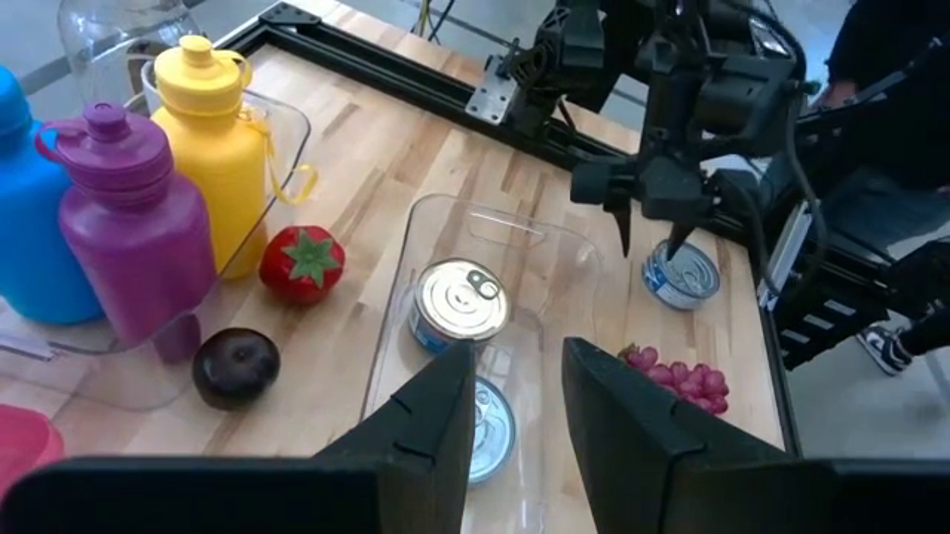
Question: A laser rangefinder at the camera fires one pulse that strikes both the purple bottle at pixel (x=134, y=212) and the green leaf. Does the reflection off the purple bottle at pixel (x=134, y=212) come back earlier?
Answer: yes

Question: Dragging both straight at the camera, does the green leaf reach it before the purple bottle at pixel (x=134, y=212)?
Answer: no

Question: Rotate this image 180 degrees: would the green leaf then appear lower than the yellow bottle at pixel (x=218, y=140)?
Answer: no

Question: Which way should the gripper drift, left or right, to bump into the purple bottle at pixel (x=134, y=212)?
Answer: left

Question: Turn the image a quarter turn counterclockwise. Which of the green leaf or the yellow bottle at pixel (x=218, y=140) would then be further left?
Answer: the yellow bottle

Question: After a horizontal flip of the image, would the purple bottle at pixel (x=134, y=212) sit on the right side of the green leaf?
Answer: yes

